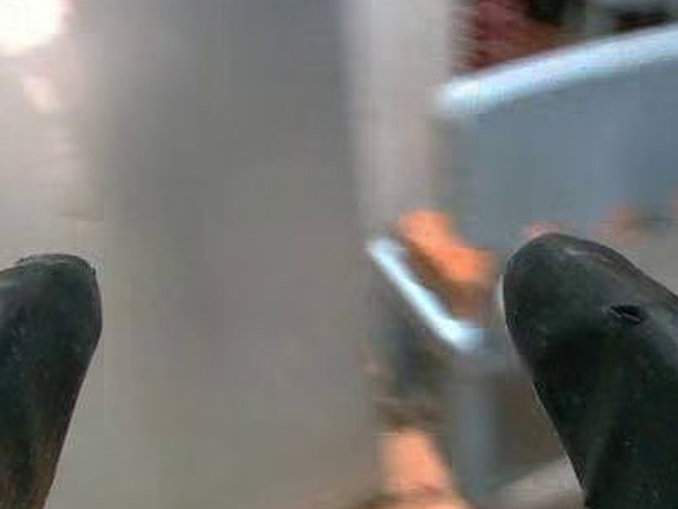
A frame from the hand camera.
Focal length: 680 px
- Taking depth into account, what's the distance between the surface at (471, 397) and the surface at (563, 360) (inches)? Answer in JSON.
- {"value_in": 32.5}
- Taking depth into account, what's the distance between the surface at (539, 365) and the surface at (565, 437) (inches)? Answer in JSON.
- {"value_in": 0.4}
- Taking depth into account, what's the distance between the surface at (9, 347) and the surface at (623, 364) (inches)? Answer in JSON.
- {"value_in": 2.6}
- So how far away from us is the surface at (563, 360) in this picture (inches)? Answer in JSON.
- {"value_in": 3.5}
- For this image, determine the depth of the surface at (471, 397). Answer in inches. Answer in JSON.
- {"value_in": 34.9}
